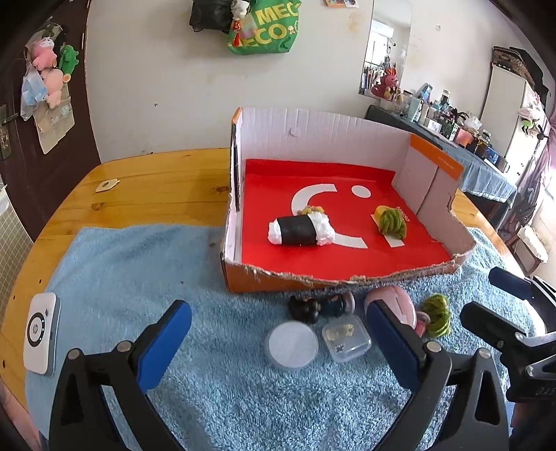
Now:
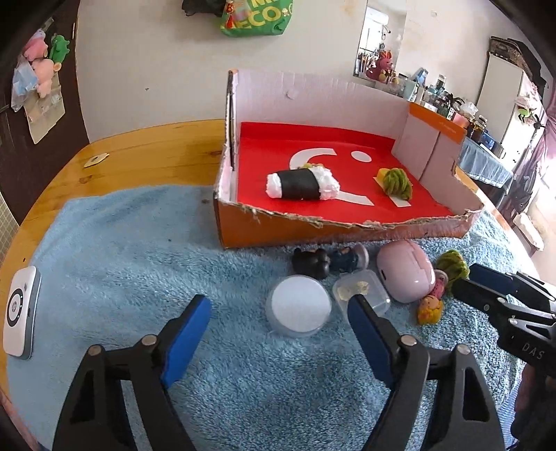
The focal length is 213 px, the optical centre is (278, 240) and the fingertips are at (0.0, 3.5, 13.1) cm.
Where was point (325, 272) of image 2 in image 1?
[315, 318]
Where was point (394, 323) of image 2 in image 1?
[371, 362]
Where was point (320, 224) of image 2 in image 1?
[311, 283]
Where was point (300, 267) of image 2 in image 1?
[294, 313]
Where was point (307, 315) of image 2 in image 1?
[297, 354]
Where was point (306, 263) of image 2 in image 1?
[299, 310]
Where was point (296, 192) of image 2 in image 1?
[295, 239]
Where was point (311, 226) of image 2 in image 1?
[303, 284]
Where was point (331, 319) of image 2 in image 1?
[319, 356]
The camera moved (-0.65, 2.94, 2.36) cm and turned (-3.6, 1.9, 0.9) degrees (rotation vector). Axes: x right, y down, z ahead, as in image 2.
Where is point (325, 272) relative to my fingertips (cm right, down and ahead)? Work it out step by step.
Match in image 1: (315, 318)
Lens distortion: too large to triangulate
Depth by eye ≈ 13.6 cm
Right of the camera = (x - centre x) × depth / focal length = (325 - 278) × 13.6 / 213 = 3.0 cm
Down from the camera = (y - centre y) × depth / focal length = (272 - 240) × 13.6 / 213 = 2.0 cm
From the fingertips = (right, down, depth) - fingertips = (3.0, 2.0, 13.6) - (0.0, 3.5, 13.1) = (3.0, -1.5, 0.5) cm
Would the fingertips close on that exact spot? maybe
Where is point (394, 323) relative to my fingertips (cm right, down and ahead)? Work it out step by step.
Match in image 1: (371, 362)
Lens distortion: too large to triangulate
Depth by eye ≈ 12.7 cm
Right of the camera ≈ 8.2 cm
Down from the camera ≈ 5.9 cm
From the fingertips = (right, down, depth) - fingertips = (8.2, 5.9, 12.7) - (0.0, 3.5, 13.1) = (8.2, 2.4, -0.4) cm
Would the fingertips close on that exact spot? no
